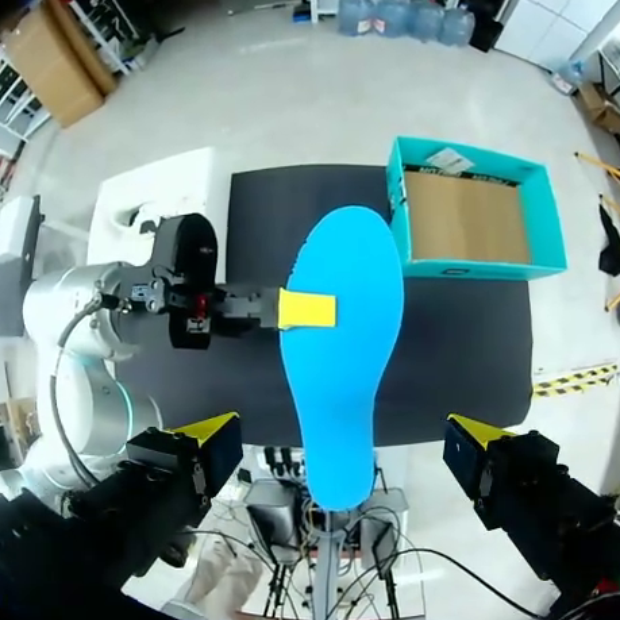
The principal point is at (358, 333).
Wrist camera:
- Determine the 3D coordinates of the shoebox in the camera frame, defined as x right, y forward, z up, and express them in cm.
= (32.8, 66.1, 26.1)
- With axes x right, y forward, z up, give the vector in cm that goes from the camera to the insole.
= (-0.3, 20.9, -2.4)
